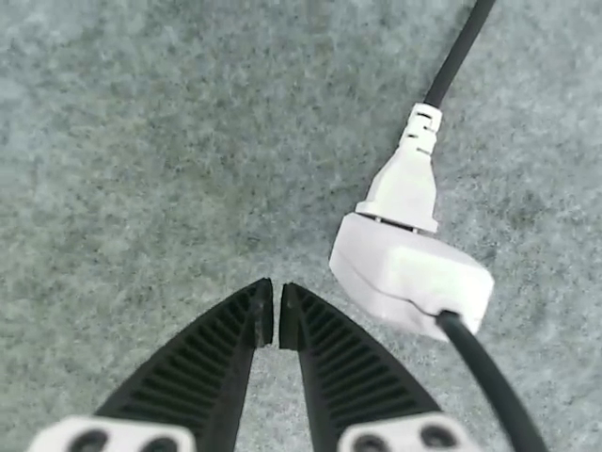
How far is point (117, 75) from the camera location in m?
0.128

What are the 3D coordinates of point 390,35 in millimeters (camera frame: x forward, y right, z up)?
(136, 26, 61)

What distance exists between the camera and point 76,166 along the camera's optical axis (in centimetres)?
13.1

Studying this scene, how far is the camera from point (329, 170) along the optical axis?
0.140 meters

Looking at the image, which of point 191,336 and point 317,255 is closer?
point 191,336

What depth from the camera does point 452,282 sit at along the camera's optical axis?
95mm

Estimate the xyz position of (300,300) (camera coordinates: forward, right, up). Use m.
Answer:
(0.120, -0.003, -0.021)

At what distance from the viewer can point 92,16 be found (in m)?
0.125

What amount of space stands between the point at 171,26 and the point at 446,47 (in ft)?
0.285

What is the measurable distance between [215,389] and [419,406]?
4.1cm

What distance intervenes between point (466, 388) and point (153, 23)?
164mm

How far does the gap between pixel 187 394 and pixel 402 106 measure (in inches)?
4.20

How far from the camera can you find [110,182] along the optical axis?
13.3 cm

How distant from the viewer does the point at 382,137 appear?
141mm

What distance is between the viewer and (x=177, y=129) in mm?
133

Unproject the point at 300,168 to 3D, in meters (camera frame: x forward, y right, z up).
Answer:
(0.139, -0.003, 0.019)

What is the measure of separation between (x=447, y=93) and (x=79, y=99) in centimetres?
11.6

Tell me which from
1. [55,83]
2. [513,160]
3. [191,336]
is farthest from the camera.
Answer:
[513,160]

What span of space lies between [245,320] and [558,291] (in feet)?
0.389

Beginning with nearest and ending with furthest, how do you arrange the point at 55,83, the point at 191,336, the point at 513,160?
the point at 191,336 < the point at 55,83 < the point at 513,160

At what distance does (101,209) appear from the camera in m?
0.133

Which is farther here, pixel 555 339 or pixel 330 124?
pixel 555 339

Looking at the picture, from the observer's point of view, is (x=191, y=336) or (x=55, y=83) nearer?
(x=191, y=336)
